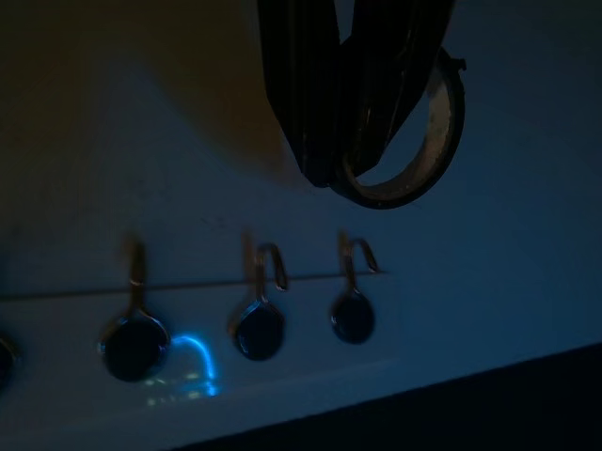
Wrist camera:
the point at (162, 320)/the point at (435, 167) farther from lens ... The point at (162, 320).
the point at (99, 272) z distance from camera ... 0.118 meters.
camera depth of the point at (55, 204) ... 0.113 meters.
camera depth of the point at (133, 282) ... 0.121 meters.
